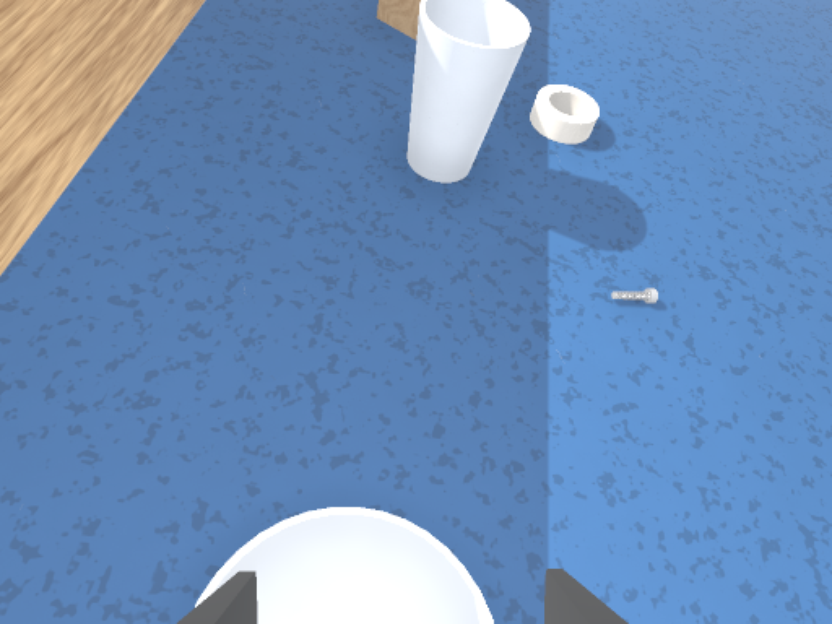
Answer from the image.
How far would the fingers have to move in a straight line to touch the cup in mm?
298 millimetres.
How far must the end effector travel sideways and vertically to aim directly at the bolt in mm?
Right: 156 millimetres, then up: 56 millimetres.
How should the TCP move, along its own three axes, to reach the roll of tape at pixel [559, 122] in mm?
Right: 121 millimetres, then up: 182 millimetres, then forward: 343 millimetres.
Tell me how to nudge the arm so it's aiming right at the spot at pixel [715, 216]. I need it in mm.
Right: 236 millimetres, then up: 110 millimetres.
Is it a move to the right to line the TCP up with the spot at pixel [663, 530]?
Yep.
